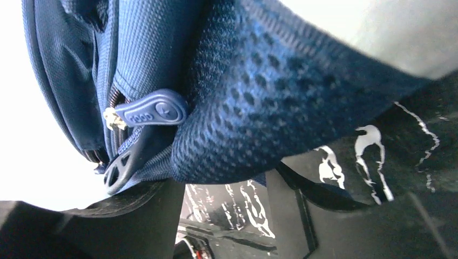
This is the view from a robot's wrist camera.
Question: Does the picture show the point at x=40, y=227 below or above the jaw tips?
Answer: below

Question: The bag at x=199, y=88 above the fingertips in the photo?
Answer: yes

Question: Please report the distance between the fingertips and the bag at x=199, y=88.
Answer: about 0.077 metres

